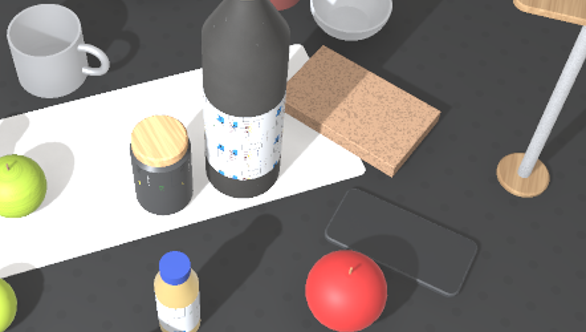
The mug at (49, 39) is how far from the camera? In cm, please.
about 117.9 centimetres

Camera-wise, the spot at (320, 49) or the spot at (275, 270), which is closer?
the spot at (275, 270)

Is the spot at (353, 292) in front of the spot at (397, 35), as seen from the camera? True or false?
true

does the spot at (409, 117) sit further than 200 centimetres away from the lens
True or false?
false

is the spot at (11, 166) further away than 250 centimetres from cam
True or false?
false

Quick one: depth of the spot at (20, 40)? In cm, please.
about 114.4 centimetres

